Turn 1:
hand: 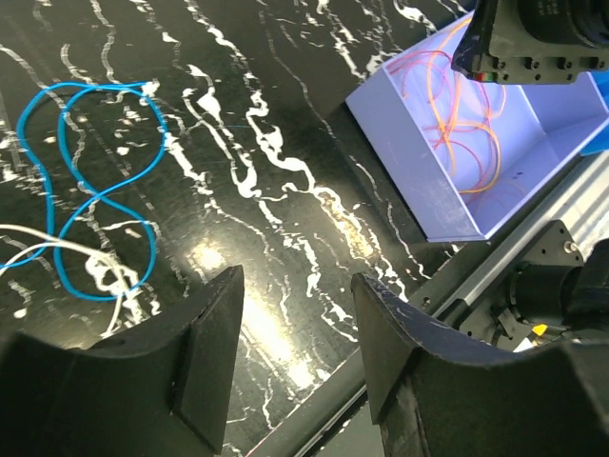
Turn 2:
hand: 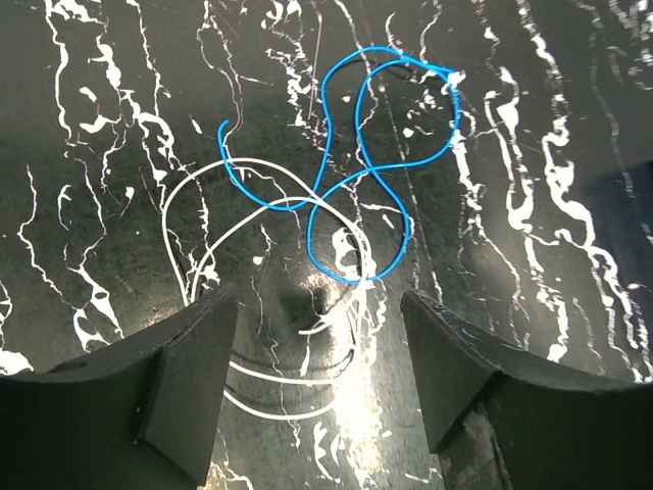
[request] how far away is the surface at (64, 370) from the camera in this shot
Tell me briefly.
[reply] About 7.0 cm.
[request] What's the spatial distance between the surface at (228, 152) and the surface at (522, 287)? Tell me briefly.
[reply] That's roughly 22.4 cm.
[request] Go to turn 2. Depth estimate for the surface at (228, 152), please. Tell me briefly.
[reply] Maybe 25.9 cm.
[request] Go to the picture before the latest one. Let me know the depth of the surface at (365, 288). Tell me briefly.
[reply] It's 12.7 cm away.
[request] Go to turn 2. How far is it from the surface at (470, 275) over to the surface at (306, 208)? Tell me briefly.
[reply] Just about 12.2 cm.
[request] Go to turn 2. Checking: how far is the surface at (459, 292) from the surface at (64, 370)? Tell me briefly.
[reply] Best guess: 24.7 cm.
